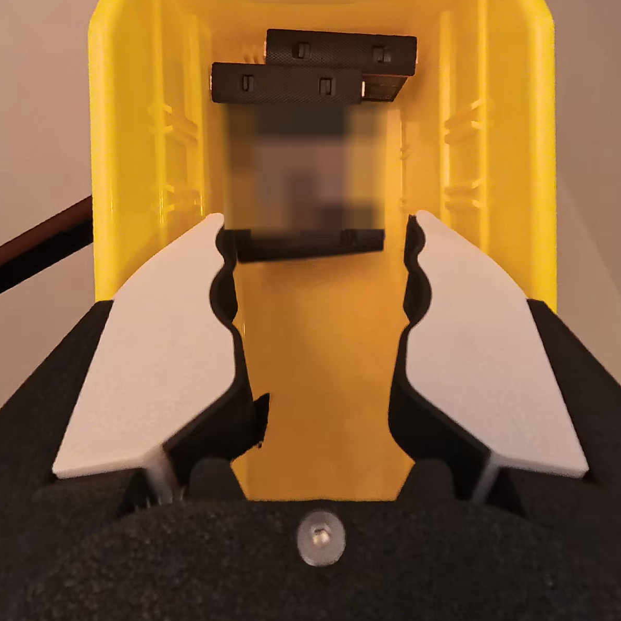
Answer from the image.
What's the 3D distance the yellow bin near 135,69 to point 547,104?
Roughly 10.3 centimetres.
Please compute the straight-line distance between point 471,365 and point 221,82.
About 13.0 centimetres apart.
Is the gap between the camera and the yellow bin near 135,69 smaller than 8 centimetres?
no
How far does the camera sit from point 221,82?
Estimated at 14.3 centimetres.
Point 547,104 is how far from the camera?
Somewhere near 9.1 centimetres.
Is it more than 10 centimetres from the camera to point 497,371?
no
